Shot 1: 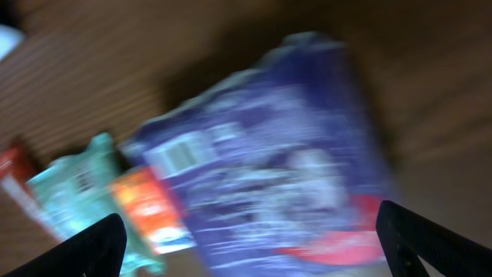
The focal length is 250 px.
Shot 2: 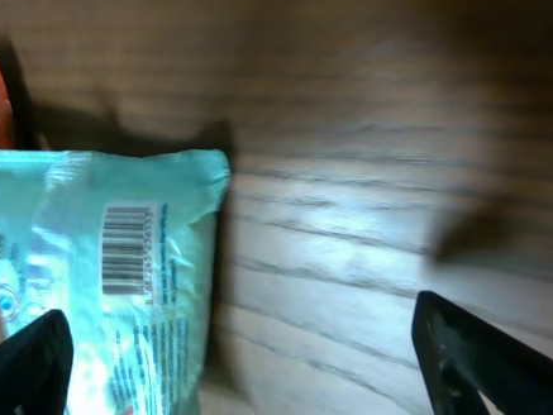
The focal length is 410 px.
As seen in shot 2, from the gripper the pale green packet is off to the left.
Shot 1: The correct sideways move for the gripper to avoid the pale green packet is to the right.
